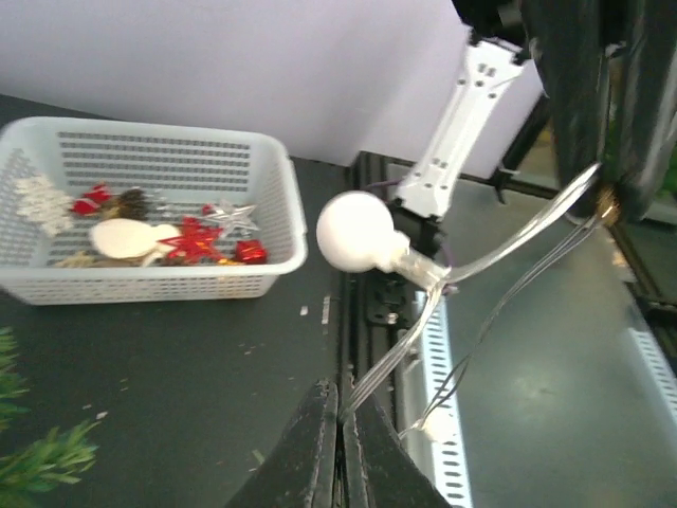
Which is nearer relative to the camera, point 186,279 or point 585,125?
point 585,125

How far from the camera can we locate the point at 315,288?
1.925ft

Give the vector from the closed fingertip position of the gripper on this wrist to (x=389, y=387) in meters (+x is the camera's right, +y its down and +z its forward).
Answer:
(0.061, 0.130, 0.421)

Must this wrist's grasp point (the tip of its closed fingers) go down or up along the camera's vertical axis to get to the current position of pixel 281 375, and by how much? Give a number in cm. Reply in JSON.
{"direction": "down", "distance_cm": 10.6}

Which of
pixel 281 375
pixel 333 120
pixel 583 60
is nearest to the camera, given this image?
pixel 583 60

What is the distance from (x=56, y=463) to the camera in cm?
25.5

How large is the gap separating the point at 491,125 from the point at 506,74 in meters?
0.403

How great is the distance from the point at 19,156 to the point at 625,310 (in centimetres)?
93.3

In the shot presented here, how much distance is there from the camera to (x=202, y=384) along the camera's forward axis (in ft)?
1.510

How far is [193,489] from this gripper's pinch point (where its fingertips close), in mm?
379

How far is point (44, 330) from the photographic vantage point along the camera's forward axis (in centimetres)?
45.8

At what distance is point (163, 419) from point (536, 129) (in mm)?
762

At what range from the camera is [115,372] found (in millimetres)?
447

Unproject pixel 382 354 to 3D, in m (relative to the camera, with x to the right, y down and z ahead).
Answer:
(0.055, 0.127, 0.544)

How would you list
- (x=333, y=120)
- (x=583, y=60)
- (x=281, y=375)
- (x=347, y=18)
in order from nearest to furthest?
(x=583, y=60)
(x=281, y=375)
(x=347, y=18)
(x=333, y=120)

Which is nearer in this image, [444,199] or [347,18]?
[444,199]

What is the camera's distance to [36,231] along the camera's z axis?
50.8cm

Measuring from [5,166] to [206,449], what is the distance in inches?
15.66

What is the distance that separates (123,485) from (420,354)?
0.362m

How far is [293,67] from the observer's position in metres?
0.724

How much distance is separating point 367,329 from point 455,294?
0.163m

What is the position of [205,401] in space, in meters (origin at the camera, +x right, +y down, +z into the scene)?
(-0.146, 0.157, 0.449)

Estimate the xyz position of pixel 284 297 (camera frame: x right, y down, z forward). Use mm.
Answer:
(-76, 55, 563)

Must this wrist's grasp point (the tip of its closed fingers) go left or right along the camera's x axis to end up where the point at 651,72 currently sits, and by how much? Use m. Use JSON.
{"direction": "right", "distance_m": 0.057}

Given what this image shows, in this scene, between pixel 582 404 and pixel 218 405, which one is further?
pixel 582 404

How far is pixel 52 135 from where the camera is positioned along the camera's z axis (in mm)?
540

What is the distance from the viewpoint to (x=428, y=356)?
55.4cm
